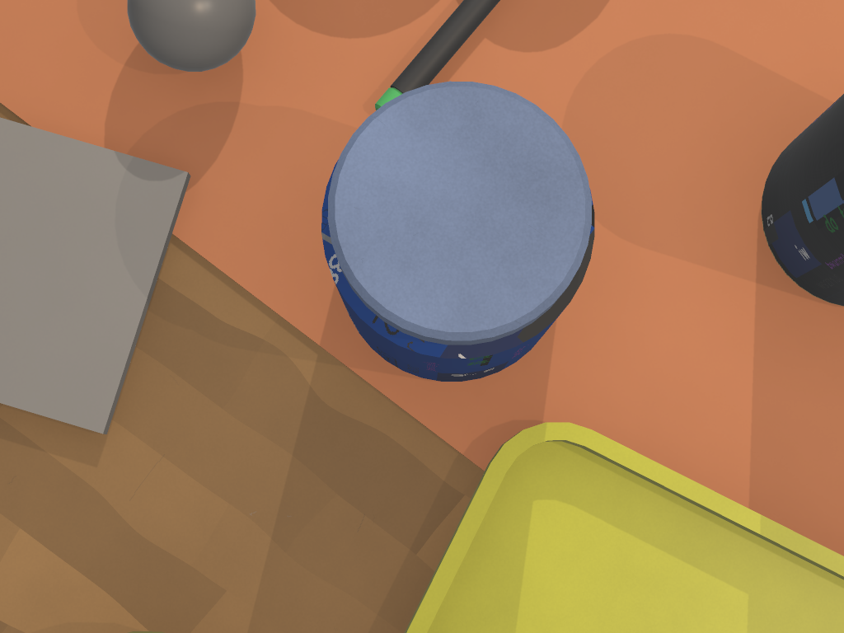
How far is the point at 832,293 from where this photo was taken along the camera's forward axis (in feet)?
1.441

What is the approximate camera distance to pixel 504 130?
1.158ft

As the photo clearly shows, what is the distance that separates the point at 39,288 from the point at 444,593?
171 mm

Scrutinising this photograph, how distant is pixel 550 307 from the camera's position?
1.172ft

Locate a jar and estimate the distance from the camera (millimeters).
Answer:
(457, 228), 350 millimeters

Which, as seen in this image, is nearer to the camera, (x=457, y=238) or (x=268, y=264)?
(x=457, y=238)

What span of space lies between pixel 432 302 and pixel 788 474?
0.555 feet

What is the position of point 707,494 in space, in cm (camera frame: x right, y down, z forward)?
(9.3, 5.8, 43.3)

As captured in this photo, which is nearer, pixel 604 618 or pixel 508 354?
pixel 508 354

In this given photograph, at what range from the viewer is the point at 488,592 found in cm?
44.2

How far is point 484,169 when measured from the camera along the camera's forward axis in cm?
35.2

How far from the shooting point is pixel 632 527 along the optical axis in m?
0.445

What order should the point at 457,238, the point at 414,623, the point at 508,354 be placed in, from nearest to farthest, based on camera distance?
1. the point at 457,238
2. the point at 508,354
3. the point at 414,623

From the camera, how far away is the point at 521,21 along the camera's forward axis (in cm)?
47.0

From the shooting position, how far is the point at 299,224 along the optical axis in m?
0.461

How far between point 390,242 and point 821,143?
0.447 ft

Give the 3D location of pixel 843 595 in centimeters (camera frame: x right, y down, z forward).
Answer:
(14.0, 9.3, 44.2)

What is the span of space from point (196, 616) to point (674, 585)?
0.526ft
